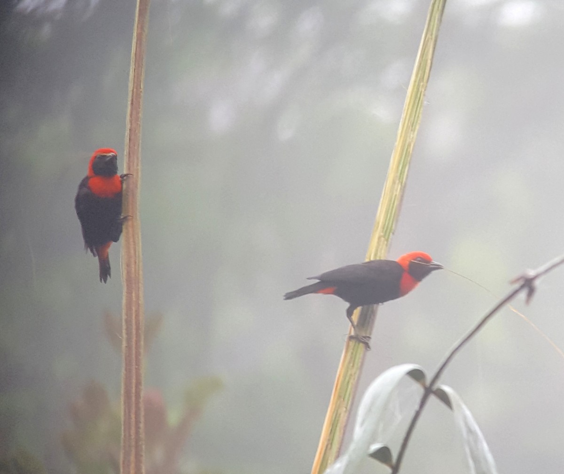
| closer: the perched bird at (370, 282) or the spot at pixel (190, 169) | The perched bird at (370, 282) |
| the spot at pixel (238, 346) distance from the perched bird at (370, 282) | 20 centimeters |
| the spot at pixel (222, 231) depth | 91 centimeters |
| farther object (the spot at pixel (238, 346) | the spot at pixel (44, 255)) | The spot at pixel (44, 255) |
